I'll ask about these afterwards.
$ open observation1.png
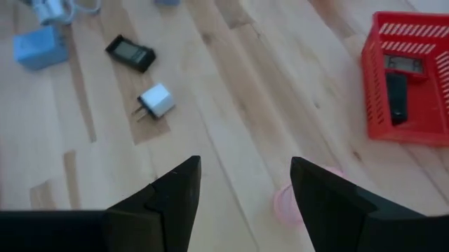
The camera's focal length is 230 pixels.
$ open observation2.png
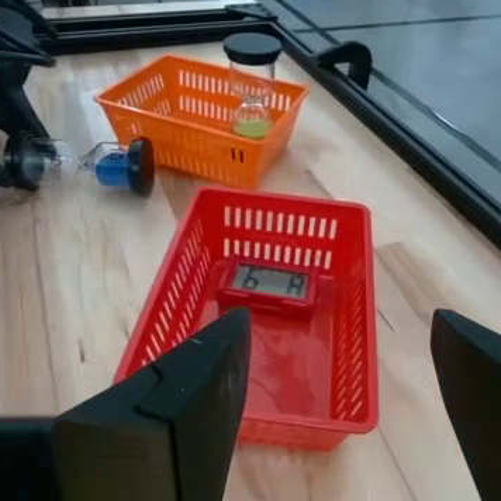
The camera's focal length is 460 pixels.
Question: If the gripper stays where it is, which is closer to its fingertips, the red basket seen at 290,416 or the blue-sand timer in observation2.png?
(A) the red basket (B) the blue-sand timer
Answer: (A) the red basket

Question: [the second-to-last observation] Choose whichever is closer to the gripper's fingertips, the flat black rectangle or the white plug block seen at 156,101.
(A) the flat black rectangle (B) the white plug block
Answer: (B) the white plug block

